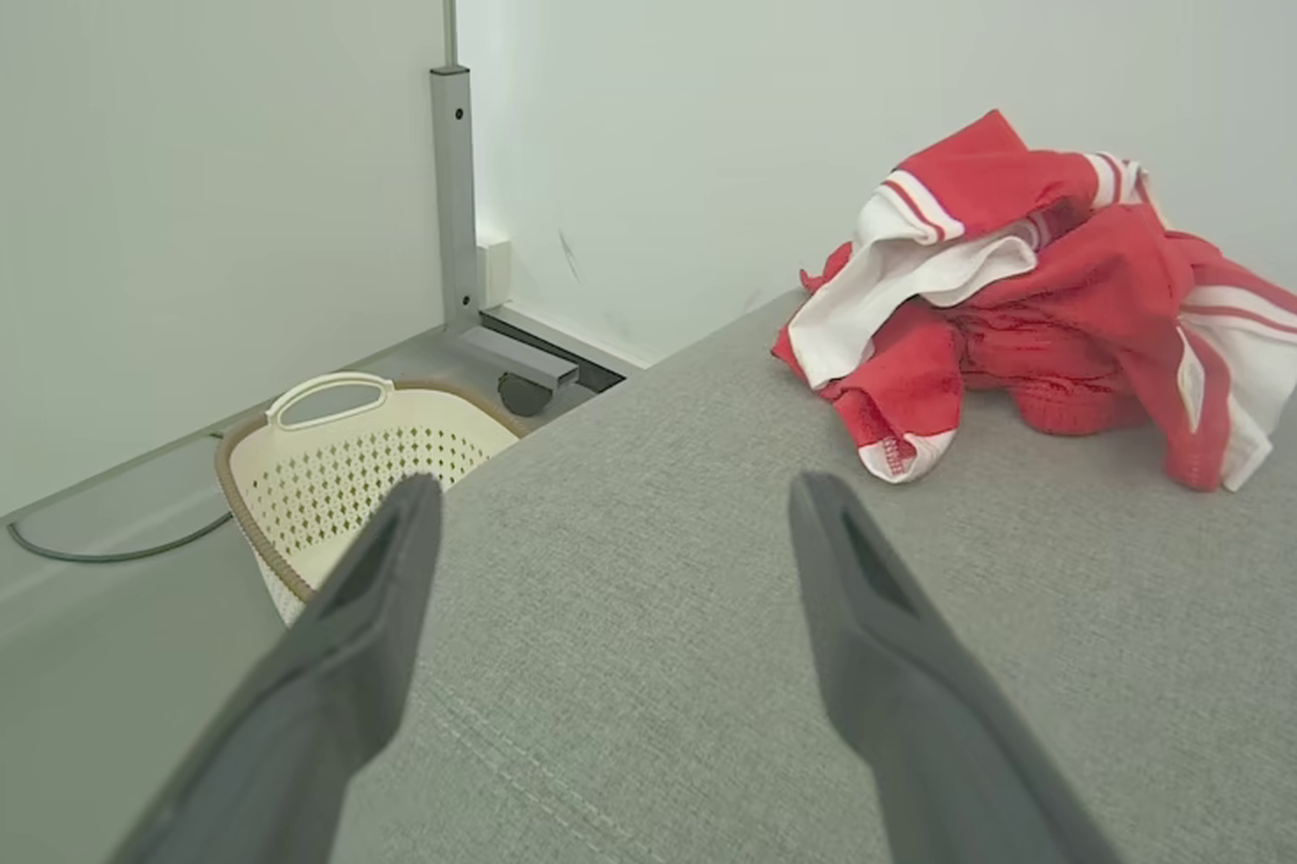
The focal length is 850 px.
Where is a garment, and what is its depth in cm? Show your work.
Position in the image: (1046, 315)
Opposite edges: (863, 205), (1216, 490)
Span in the image = sqrt((1216 - 863)^2 + (490 - 205)^2) = 454 px
True span: about 18.8 cm
Depth = focal length * true span / span in the image = 850 * 18.8 / 454 = 35.2 cm
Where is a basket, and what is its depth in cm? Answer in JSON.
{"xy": [356, 468], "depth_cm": 80.5}
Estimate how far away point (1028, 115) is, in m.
0.671
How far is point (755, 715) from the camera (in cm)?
26.5
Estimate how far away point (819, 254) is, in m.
0.824
